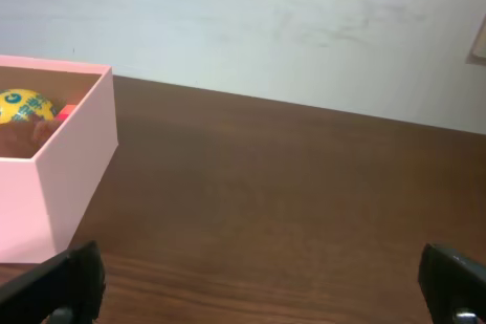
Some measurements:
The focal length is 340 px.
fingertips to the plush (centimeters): 29
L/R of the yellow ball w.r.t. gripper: left
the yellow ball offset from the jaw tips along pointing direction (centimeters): 24
